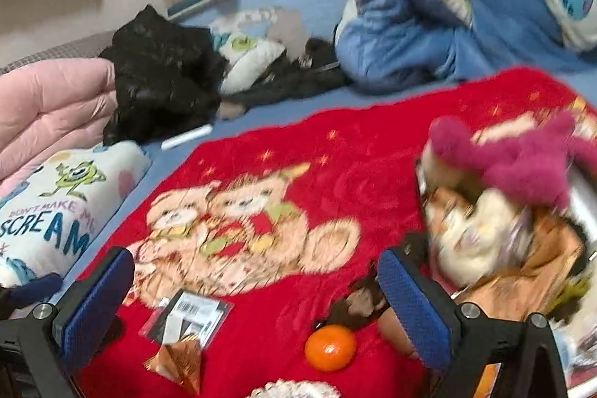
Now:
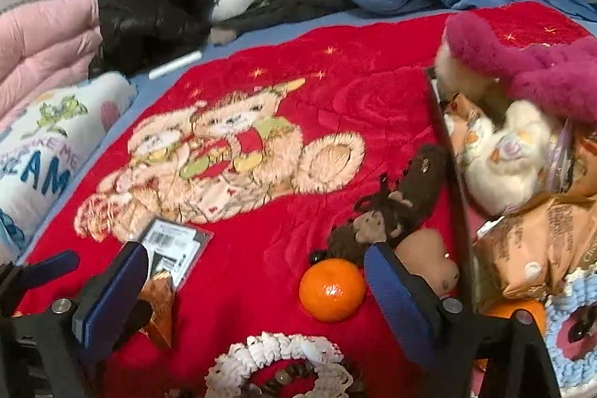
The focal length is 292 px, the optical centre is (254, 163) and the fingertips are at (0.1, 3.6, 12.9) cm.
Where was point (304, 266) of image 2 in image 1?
[309, 331]
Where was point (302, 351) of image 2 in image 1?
[308, 392]
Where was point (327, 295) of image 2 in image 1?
[326, 352]
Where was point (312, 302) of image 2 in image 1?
[315, 357]
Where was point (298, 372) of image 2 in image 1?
out of view
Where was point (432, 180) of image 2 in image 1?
[411, 262]
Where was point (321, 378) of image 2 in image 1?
out of view
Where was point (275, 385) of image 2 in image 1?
out of view
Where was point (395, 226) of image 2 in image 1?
[379, 301]
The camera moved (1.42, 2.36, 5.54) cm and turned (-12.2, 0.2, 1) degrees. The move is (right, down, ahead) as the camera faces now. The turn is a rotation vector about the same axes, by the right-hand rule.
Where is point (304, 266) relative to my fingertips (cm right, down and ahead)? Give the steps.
Match in image 1: (309, 331)
Lens distortion: too large to triangulate
Estimated depth ≈ 18.5 cm
Right of the camera ≈ 3.4 cm
Down from the camera ≈ 6.9 cm
From the fingertips = (right, down, depth) - fingertips = (3.4, 6.9, 18.5) - (0.1, 3.6, 12.9) = (3.3, 3.3, 5.6) cm
Between the fingers? no
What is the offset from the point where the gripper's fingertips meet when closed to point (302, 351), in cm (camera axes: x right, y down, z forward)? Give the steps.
Match in image 1: (308, 392)
Lens distortion: too large to triangulate
Estimated depth ≈ 12.8 cm
Right of the camera ≈ 2.5 cm
Down from the camera ≈ 9.8 cm
From the fingertips = (right, down, depth) - fingertips = (2.5, 9.8, 12.8) - (0.1, 3.6, 12.9) = (2.4, 6.2, -0.1) cm
Between the fingers? no
